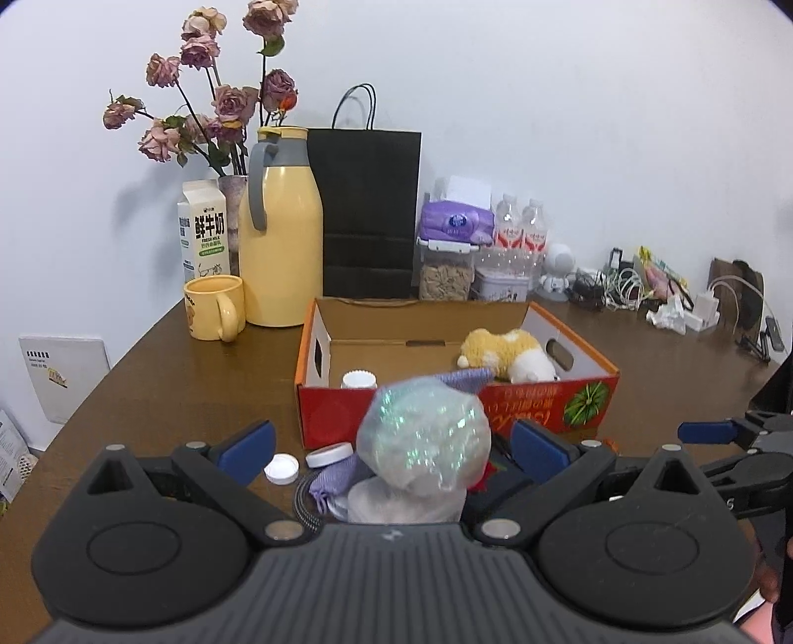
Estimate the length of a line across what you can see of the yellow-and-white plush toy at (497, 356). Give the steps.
Real size: about 11.1 cm
Opposite edges: (458, 356), (548, 356)
Size in pixels = 548 - 458 = 90 px
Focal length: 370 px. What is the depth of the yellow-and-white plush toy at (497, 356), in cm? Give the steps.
Distance from the camera = focal length * real size / size in pixels = 370 * 11.1 / 90 = 45.6 cm
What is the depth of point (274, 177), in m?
0.483
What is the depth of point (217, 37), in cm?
54.5
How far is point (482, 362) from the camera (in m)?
0.436
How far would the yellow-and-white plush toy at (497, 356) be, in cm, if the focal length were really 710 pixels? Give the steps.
Distance from the camera = focal length * real size / size in pixels = 710 * 11.1 / 90 = 87.6 cm
